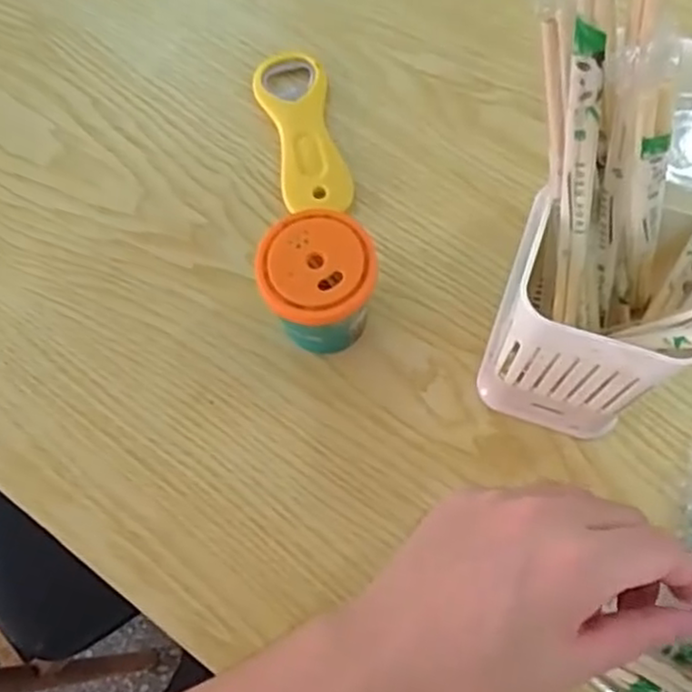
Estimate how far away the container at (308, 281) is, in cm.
38.9
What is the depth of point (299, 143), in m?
0.457
